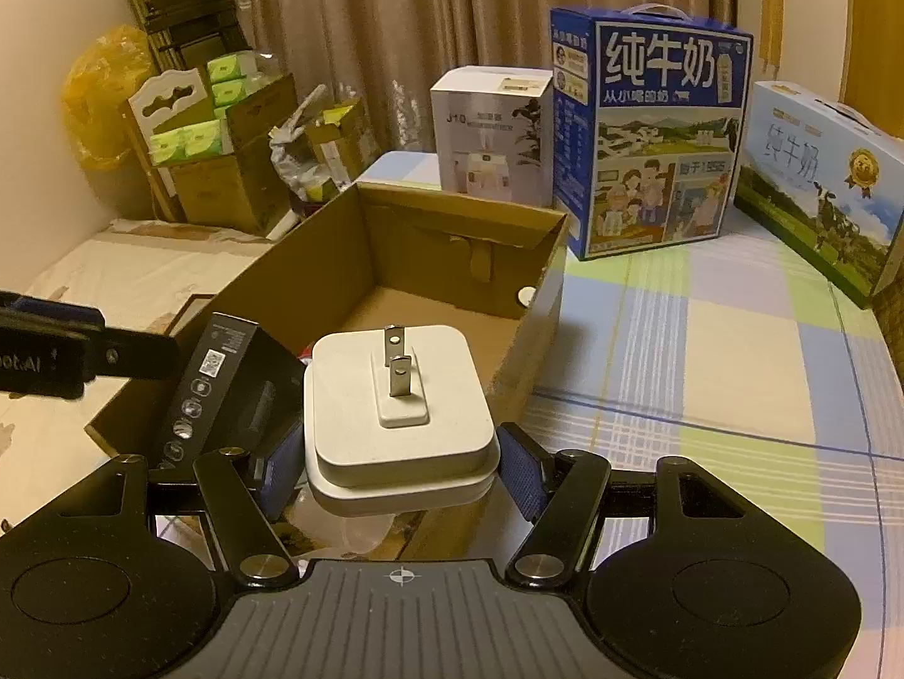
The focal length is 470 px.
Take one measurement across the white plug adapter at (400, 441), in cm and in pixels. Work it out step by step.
Actual size ≈ 5.4 cm
Edge pixels: (387, 328), (408, 510)
Apparent size = √((408 - 387)² + (510 - 328)²) = 183 px
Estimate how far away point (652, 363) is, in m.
0.39
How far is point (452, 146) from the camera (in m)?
0.55
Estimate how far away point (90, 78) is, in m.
1.10
